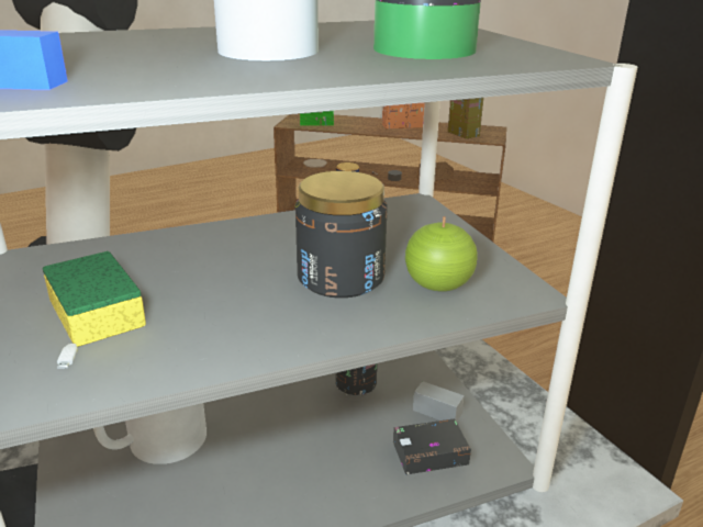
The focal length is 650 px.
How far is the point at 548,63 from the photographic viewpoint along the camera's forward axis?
1.680 ft

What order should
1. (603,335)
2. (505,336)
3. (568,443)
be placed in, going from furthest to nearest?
(505,336)
(603,335)
(568,443)

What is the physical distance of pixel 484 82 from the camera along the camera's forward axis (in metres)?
0.466

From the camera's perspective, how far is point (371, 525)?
645 millimetres

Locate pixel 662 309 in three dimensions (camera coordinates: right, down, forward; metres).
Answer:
(0.750, 0.110, 1.560)

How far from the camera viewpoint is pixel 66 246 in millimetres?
702

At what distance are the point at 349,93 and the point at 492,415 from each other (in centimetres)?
52.1

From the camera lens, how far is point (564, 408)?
2.145ft

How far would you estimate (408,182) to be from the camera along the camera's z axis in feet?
7.688

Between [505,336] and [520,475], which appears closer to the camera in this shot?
[520,475]

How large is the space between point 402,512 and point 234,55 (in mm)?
467

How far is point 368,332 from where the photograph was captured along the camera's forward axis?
0.561m

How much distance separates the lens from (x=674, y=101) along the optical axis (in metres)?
1.417

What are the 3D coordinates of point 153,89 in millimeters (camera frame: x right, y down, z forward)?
(-127, -112, 415)

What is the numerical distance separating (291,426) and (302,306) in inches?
9.21

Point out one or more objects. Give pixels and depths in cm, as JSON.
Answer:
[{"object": "block", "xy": [437, 402], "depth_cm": 77.3}, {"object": "sponge", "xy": [93, 298], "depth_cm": 53.6}, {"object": "jar", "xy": [341, 233], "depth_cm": 57.4}, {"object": "box", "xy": [431, 446], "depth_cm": 71.0}]

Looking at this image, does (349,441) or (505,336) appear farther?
(505,336)

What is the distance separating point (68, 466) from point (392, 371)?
1.330 feet
